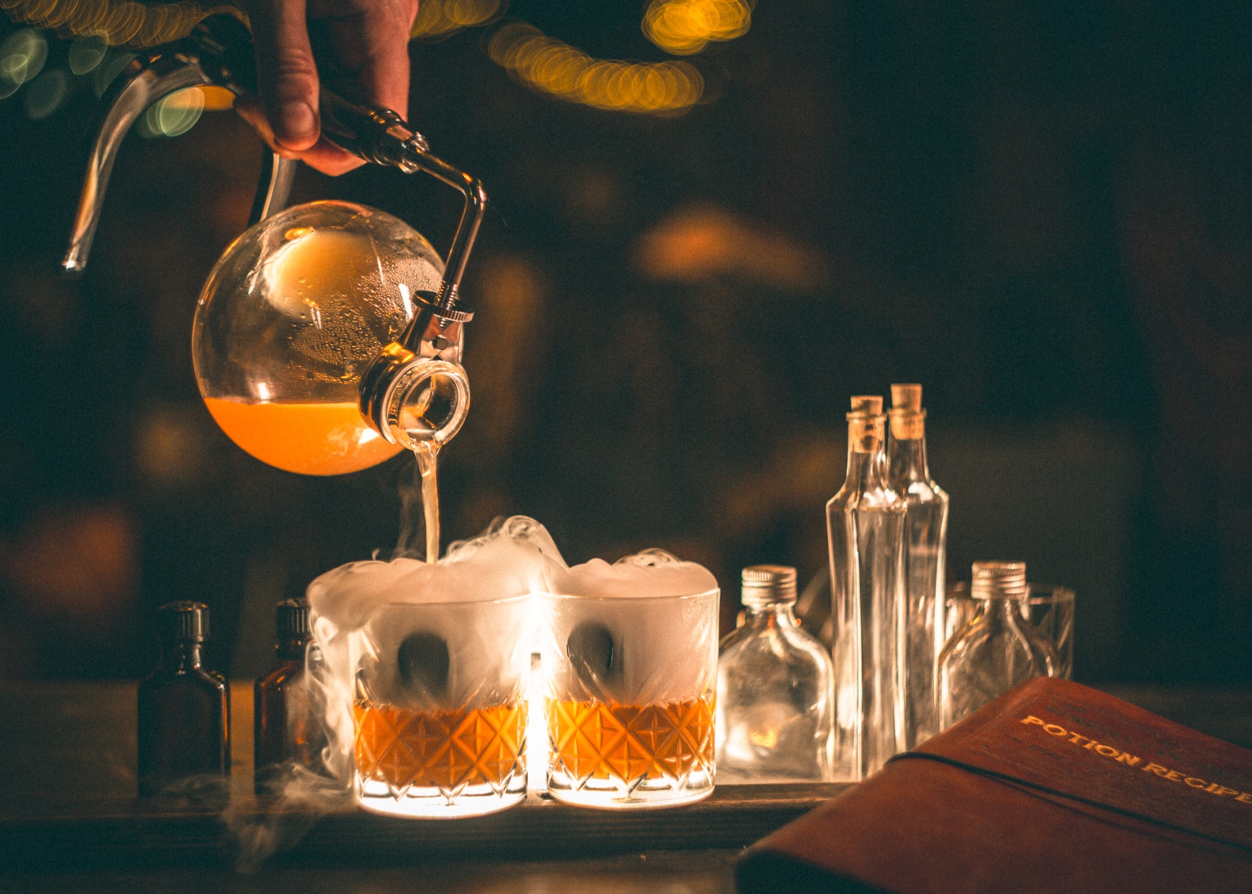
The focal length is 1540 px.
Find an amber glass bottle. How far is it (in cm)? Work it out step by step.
Position in the image: (181, 707)
Edges: (179, 780), (187, 602)
Size in pixels = sqrt((187 - 179)**2 + (780 - 602)**2) = 178 px
Actual size ~ 8.5 cm
Depth = focal length * actual size / size in pixels = 1540 * 8.5 / 178 = 73.5 cm
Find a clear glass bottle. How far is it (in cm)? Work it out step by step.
Position in the image: (868, 600)
Edges: (864, 397), (864, 776)
Size in pixels = 776 - 397 = 379 px
Actual size ~ 18.6 cm
Depth = focal length * actual size / size in pixels = 1540 * 18.6 / 379 = 75.6 cm
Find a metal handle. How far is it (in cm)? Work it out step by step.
Position in the image: (340, 126)
Edges: (110, 93), (482, 217)
Size in pixels = sqrt((482 - 110)**2 + (217 - 93)**2) = 392 px
Actual size ~ 18.1 cm
Depth = focal length * actual size / size in pixels = 1540 * 18.1 / 392 = 71.1 cm
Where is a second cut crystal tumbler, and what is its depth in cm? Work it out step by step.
Position in the image: (630, 698)
Edges: (628, 597), (630, 808)
Size in pixels = sqrt((630 - 628)**2 + (808 - 597)**2) = 211 px
Actual size ~ 9.4 cm
Depth = focal length * actual size / size in pixels = 1540 * 9.4 / 211 = 68.6 cm
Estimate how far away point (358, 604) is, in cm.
67.5
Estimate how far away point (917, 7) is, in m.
0.94
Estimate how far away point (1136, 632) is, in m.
0.97
